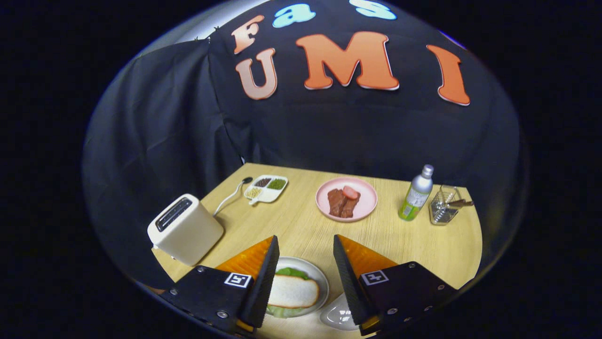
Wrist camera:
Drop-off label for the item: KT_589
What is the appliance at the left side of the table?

A white toaster

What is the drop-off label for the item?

KT_589

Compute the depth of the green-labelled bottle at x=415, y=194 in camera coordinates. In meters, please. Round it.

Roughly 0.30 m.

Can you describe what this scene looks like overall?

A two-jawed gripper reaches over a light wooden table set with food and kitchen items, including a toaster, plates, a bottle and a glass container. Dark cloth hangs behind the table, with large colourful letters fixed to it.

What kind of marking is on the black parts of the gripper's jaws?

Black and white square tag markers

